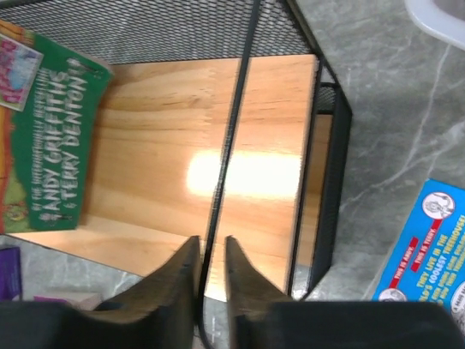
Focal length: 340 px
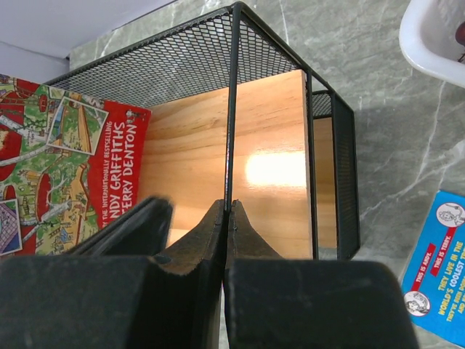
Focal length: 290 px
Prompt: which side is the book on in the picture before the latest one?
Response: left

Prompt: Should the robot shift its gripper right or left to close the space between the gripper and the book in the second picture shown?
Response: right

